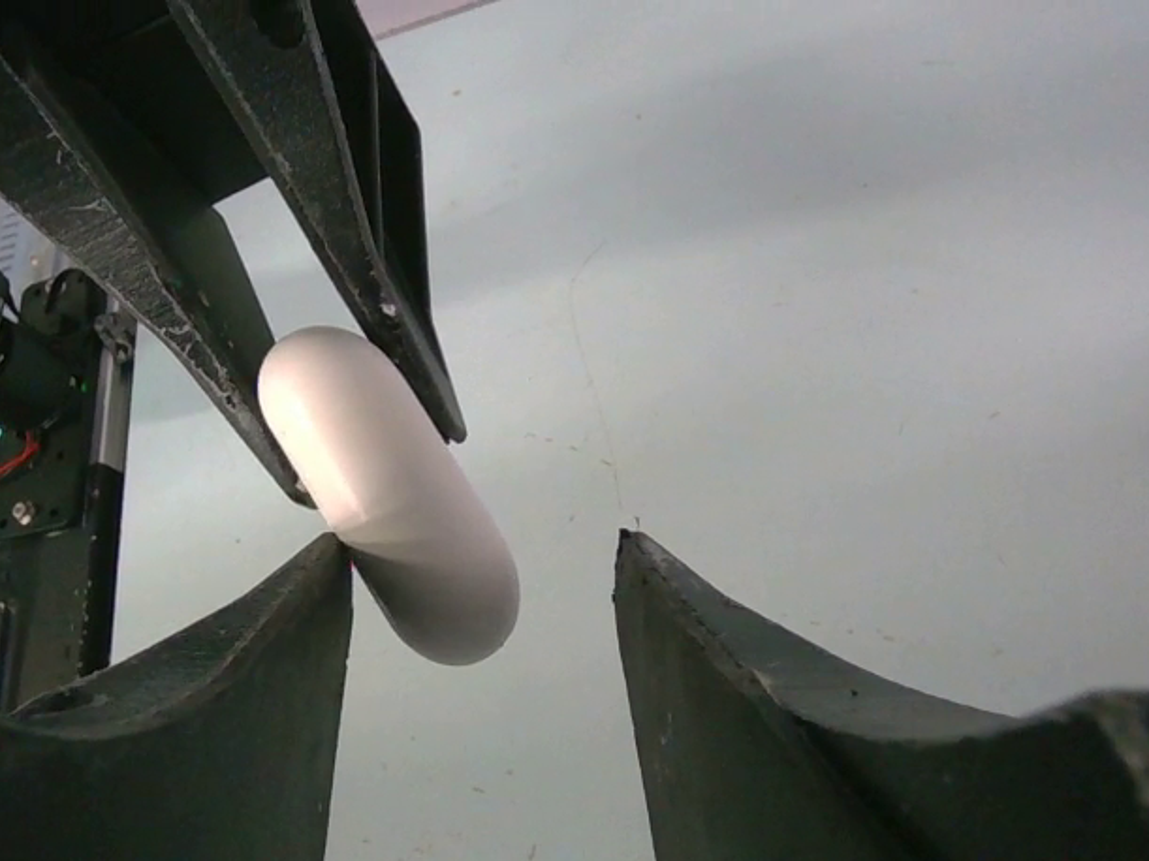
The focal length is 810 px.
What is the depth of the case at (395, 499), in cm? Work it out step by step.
Physical size: about 6.7 cm
Endpoints: (291, 333), (492, 653)
Size in the image = sqrt((492 - 291)^2 + (653 - 333)^2) = 378 px
Distance = focal length * physical size / size in the image = 810 * 6.7 / 378 = 14.4 cm
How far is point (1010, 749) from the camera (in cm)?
4.2
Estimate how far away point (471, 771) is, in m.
0.394
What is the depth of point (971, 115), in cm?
44.5
